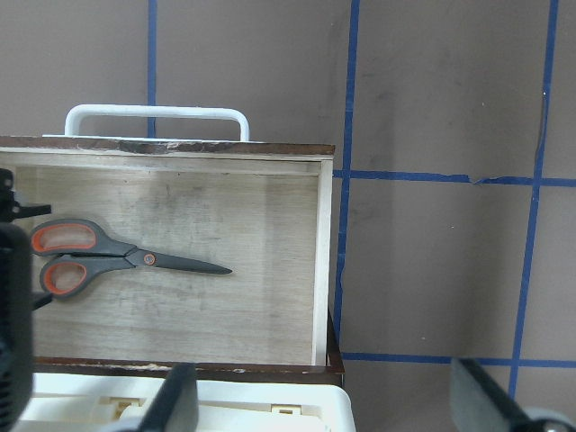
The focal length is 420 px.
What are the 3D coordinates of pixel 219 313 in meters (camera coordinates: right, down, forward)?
(-0.074, 0.100, 0.416)

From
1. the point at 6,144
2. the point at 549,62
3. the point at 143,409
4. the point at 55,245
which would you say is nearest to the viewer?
the point at 143,409

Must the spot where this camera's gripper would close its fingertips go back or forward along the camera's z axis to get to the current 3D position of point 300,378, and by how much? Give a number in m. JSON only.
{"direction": "forward", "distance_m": 0.173}

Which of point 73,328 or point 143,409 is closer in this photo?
point 143,409

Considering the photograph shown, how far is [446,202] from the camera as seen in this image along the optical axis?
52.0 centimetres

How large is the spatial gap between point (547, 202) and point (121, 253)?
0.500 metres

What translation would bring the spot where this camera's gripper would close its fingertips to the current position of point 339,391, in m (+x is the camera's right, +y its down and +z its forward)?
(0.025, 0.079, 0.164)

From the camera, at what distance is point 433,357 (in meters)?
0.543

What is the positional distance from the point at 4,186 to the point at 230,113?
0.602 feet

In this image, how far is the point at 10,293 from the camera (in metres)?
0.245

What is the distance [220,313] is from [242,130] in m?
0.181

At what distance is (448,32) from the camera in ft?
1.628

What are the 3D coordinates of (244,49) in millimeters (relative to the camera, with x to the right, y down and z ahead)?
(-59, -197, 502)

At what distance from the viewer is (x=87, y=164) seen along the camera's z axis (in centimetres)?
37.1

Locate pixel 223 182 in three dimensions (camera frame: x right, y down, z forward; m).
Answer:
(-0.069, -0.031, 0.413)

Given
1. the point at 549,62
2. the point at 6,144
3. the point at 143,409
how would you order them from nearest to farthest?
the point at 143,409
the point at 6,144
the point at 549,62

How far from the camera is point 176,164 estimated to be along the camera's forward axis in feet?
1.229

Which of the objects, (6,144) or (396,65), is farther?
(396,65)

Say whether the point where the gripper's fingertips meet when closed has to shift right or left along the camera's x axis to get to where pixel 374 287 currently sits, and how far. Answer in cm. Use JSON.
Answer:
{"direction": "right", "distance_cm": 9.4}

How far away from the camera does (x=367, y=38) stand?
49.8 centimetres

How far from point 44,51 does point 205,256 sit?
33.6cm

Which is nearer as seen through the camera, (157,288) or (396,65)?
(157,288)

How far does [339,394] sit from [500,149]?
1.191ft

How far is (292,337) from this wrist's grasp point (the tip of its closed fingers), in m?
0.263

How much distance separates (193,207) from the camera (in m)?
0.415

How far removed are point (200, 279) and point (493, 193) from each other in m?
0.369

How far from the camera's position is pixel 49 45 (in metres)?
0.504
